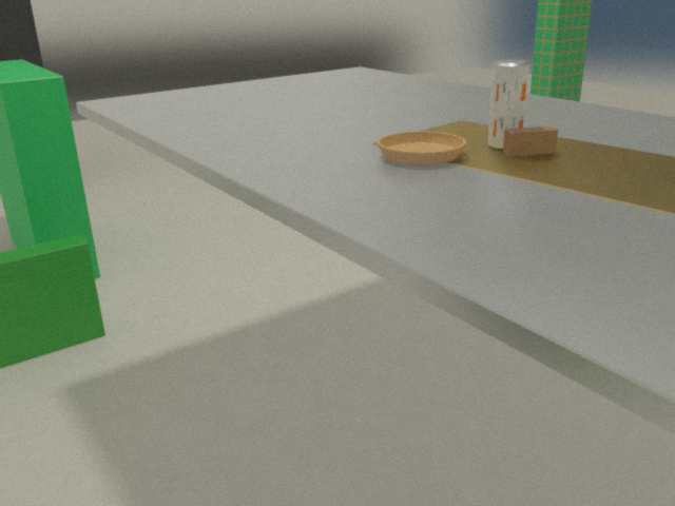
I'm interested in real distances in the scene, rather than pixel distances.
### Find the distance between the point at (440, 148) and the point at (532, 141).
0.140 m

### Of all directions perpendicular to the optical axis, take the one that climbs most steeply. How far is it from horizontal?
67°

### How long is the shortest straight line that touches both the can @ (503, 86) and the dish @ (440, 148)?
0.048 m

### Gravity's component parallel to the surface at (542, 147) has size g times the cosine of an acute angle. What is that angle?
0°

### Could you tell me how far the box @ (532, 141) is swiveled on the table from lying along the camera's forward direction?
81°

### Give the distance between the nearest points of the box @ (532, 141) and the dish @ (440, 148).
0.060 m

